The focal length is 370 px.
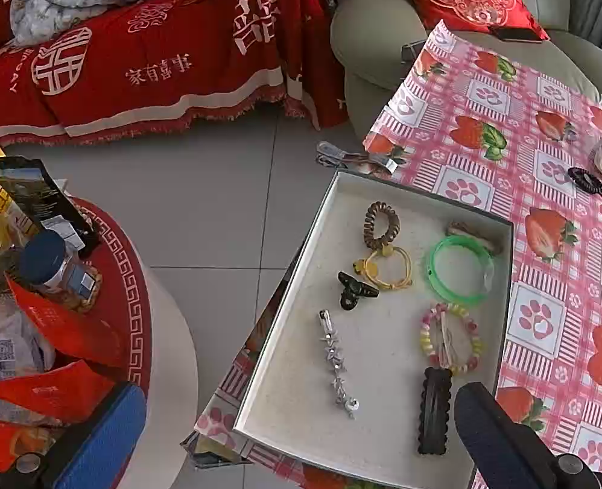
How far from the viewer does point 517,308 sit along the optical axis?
35.3cm

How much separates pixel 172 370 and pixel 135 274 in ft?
0.650

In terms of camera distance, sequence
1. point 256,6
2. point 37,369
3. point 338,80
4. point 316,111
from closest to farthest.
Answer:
point 37,369, point 256,6, point 338,80, point 316,111

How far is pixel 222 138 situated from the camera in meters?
1.248

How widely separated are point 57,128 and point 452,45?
132.3cm

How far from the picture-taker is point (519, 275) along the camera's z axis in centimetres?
37.3

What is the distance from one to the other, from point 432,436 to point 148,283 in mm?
533

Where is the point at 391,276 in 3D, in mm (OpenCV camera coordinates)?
(93, 32, 371)

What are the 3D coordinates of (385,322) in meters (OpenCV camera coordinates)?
(0.082, 0.075, 0.347)

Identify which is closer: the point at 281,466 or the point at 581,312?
the point at 281,466

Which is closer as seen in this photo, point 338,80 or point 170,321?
point 170,321

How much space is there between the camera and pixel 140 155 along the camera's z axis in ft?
4.060

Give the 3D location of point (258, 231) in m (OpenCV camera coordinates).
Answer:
(-0.121, -0.037, 1.061)

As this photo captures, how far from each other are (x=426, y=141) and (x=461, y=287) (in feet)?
0.725

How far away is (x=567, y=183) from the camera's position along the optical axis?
0.439 metres

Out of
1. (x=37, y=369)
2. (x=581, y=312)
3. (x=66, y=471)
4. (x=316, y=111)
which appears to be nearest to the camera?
(x=66, y=471)

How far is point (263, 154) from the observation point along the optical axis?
1.202m

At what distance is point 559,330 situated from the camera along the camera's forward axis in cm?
33.5

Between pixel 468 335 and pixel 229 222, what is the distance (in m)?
0.850

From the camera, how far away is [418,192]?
39.3 centimetres

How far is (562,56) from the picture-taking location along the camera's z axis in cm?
79.4

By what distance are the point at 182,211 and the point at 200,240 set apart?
12.7cm

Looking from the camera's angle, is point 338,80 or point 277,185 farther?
point 277,185
